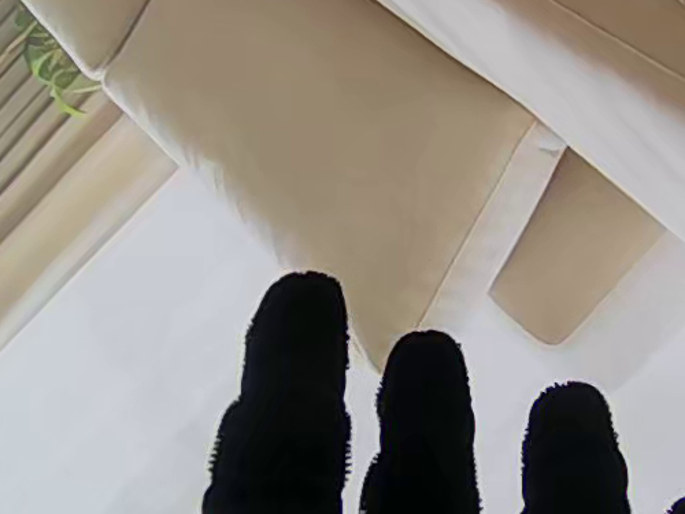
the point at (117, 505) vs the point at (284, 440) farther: the point at (117, 505)
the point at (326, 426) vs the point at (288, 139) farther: the point at (288, 139)
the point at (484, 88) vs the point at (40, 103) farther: the point at (40, 103)
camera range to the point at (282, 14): 0.655 metres
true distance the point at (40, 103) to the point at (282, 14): 0.245 metres
